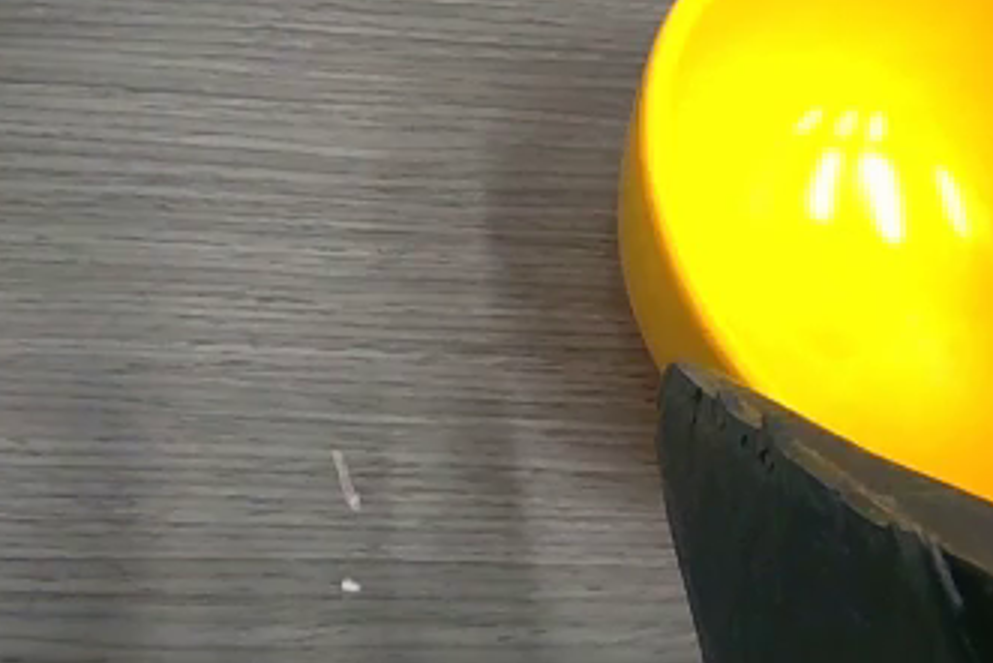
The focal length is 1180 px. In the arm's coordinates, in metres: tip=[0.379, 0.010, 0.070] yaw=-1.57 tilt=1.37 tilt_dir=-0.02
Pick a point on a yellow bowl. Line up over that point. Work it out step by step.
Yellow bowl: at (958, 199)
Going straight down, the gripper lands at: (283, 515)
Gap right in the image ≈ 0.121 m
Gap up in the image ≈ 0.056 m
Image right, in the arm's axes = (cos(yaw), sin(yaw)) = (cos(-1.57), sin(-1.57)) = (0.001, -1.000)
Image up, in the arm's axes = (-sin(yaw), cos(yaw)) = (1.000, 0.001)
Move = gap right × image right + gap up × image up = 0.121 × (0.001, -1.000) + 0.056 × (1.000, 0.001) = (0.056, -0.121) m
New position = tip + move = (0.379, 0.010) + (0.056, -0.121) = (0.435, -0.111) m
Distance to move = √(0.056² + (-0.121)²) = 0.133 m
Lined up before the move (within 0.02 m)? 0.133 ≥ 0.02, so no
